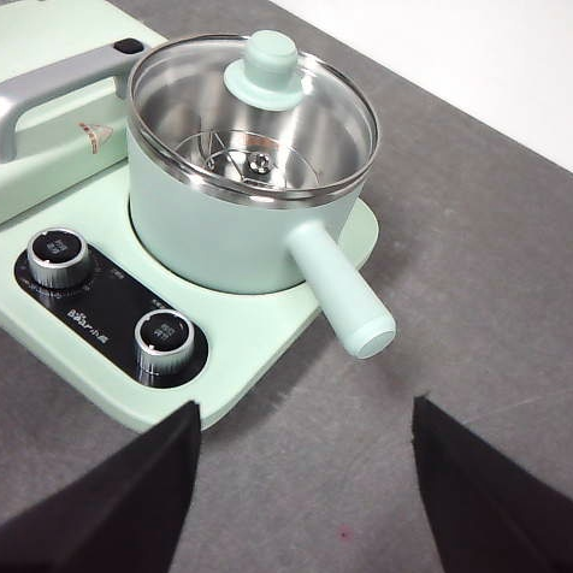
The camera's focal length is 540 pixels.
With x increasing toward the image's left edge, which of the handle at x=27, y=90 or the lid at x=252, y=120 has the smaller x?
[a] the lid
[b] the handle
[a] the lid
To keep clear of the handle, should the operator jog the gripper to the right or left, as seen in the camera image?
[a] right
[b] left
[a] right
